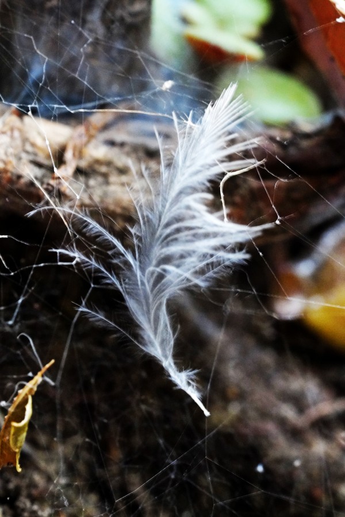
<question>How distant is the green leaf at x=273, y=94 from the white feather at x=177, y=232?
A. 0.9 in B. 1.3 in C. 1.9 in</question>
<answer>B. 1.3 in</answer>
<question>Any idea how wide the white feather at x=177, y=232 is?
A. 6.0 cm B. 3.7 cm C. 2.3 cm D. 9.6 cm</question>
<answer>C. 2.3 cm</answer>
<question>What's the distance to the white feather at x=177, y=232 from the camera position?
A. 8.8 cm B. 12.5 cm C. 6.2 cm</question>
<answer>A. 8.8 cm</answer>
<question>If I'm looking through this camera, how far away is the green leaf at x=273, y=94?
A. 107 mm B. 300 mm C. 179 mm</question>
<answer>A. 107 mm</answer>
